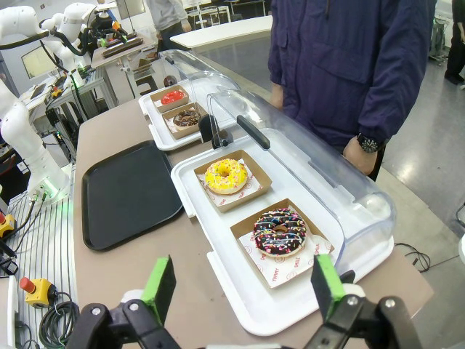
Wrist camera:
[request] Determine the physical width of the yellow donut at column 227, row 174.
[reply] About 92 mm across.
